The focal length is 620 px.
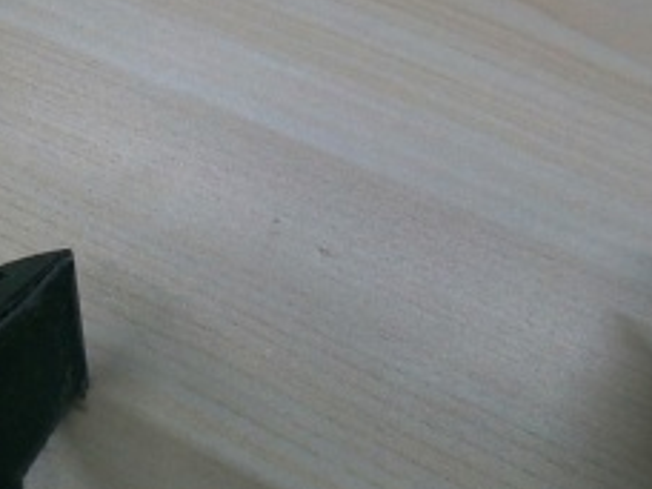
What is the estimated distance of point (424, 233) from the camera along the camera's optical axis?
0.366ft

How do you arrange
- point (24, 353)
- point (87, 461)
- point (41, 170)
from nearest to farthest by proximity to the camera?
point (24, 353) < point (87, 461) < point (41, 170)

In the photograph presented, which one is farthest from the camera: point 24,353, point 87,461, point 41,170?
point 41,170

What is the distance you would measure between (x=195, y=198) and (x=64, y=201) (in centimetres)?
2.4

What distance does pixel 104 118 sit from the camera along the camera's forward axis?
0.399ft

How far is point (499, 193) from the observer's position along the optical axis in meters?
0.115

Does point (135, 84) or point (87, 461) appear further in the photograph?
point (135, 84)

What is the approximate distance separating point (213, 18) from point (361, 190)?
5.2 cm

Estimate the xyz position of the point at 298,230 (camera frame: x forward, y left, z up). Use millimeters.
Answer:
(112, 5, 3)

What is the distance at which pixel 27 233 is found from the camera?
11.1 centimetres

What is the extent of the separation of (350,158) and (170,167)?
3.4 cm

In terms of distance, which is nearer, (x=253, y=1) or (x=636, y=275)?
(x=636, y=275)

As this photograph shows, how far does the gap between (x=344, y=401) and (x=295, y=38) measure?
0.247 ft

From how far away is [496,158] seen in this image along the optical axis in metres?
0.118

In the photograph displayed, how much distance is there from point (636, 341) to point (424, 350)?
35 mm

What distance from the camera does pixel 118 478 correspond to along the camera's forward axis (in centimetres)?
9.4

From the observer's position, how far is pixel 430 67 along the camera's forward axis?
0.417 feet

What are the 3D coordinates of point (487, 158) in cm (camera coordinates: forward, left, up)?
(11.8, -3.1, 1.6)

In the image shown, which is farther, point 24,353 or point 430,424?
point 430,424

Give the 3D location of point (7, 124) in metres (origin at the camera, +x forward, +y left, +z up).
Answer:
(0.121, 0.063, 0.024)

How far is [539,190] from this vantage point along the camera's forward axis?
11.5cm

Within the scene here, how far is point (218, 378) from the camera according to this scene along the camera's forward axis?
101mm

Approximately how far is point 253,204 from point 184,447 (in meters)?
0.043
